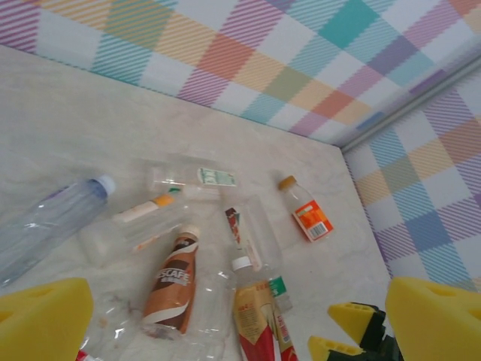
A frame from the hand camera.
In terms of the image's left and right, which way does the white-green label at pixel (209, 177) go to reach the plastic bottle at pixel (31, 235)?

left

What is the depth of the white-green label relative to the plastic bottle, as seen from the camera: closer or farther?

farther

Relative to the plastic bottle, is the white-green label up or down in the image?

up

